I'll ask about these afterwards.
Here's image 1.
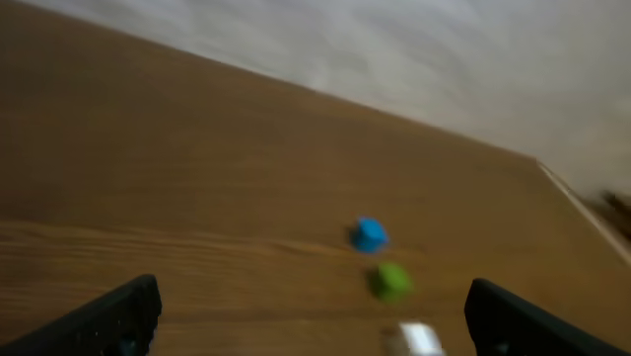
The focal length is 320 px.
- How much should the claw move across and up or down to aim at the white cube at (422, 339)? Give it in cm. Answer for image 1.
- right: 9.3 cm, down: 17.8 cm
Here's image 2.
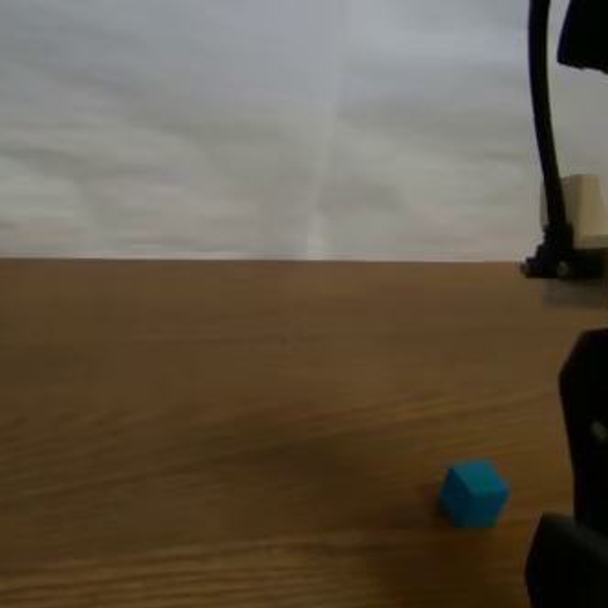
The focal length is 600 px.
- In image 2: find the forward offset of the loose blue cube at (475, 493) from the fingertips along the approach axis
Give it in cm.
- 19.8 cm
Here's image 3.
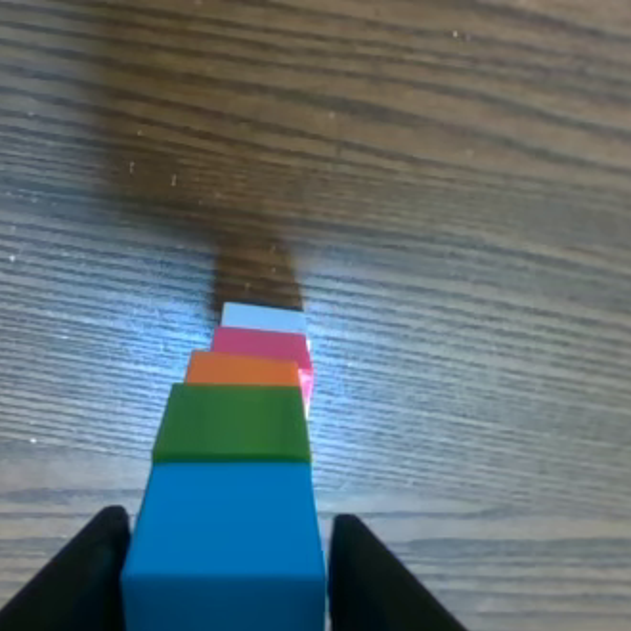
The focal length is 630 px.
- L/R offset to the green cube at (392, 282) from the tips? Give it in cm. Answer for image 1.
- right: 7.1 cm
